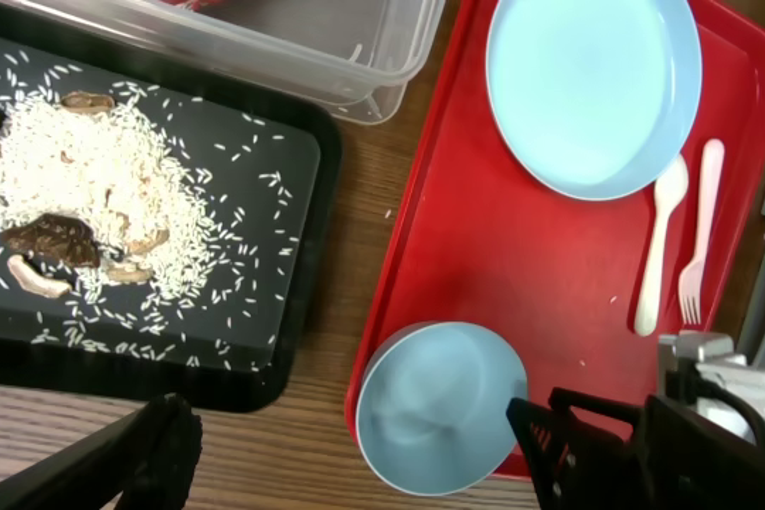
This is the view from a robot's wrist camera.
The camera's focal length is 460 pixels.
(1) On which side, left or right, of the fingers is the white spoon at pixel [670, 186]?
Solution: right
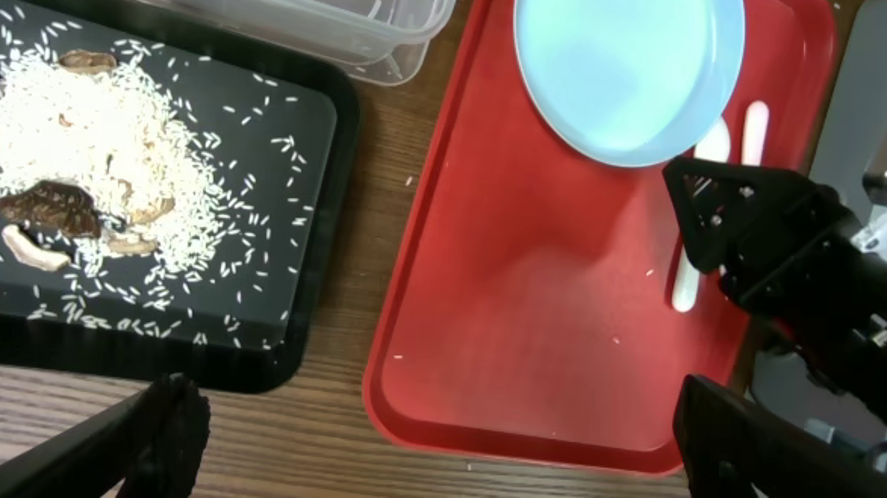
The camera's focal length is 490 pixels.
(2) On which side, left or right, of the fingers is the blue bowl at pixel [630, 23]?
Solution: right
